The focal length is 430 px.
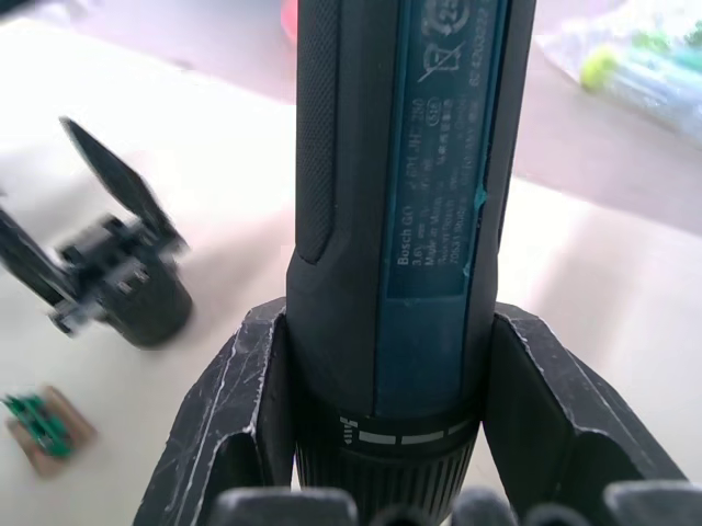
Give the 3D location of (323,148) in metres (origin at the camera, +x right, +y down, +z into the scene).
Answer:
(-0.005, -0.017, 0.061)

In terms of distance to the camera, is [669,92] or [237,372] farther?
[669,92]

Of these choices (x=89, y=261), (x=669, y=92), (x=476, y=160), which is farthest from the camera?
(x=669, y=92)

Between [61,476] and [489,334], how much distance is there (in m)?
0.26

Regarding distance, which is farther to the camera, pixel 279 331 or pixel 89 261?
pixel 89 261

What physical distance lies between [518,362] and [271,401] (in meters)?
0.04

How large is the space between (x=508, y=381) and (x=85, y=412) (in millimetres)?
264

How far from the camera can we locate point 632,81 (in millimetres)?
374

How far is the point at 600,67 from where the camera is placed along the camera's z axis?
38.8 centimetres

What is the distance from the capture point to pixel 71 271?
20.7 centimetres

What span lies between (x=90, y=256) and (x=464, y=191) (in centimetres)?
21.6

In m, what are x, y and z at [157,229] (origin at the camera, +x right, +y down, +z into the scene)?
(-0.111, -0.019, 0.231)

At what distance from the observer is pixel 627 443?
5.6 cm

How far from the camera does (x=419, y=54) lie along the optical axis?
0.180 feet

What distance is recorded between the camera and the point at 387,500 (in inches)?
2.92

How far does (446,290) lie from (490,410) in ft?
0.09

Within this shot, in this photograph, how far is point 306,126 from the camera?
63 mm

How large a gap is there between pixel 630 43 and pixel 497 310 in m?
0.42

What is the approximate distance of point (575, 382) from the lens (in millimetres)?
62

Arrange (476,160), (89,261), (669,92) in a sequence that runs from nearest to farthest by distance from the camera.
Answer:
(476,160)
(89,261)
(669,92)

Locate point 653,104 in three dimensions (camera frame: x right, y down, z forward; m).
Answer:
(0.248, -0.137, 0.366)

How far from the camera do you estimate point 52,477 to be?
226 millimetres
